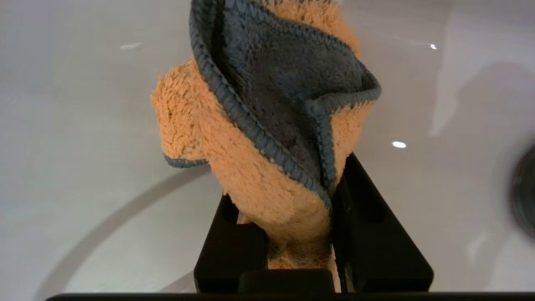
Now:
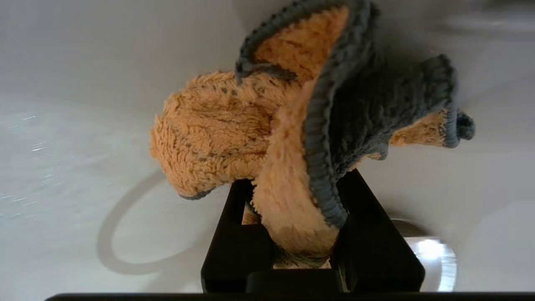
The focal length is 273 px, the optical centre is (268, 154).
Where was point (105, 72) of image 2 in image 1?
out of view
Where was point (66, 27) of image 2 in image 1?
out of view
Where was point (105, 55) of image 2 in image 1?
out of view
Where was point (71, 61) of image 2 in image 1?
out of view
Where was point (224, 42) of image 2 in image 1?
out of view
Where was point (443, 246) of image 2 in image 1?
out of view
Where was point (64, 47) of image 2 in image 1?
out of view
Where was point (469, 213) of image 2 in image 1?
out of view
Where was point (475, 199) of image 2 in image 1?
out of view
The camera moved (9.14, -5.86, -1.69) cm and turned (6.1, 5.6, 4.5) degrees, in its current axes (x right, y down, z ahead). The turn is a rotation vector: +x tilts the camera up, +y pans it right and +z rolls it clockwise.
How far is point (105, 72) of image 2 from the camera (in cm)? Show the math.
In image 1: out of view, so can't triangulate
Depth by eye: about 12.0 cm
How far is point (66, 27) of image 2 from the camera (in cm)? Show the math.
In image 1: out of view, so can't triangulate
Depth by eye: about 10.7 cm
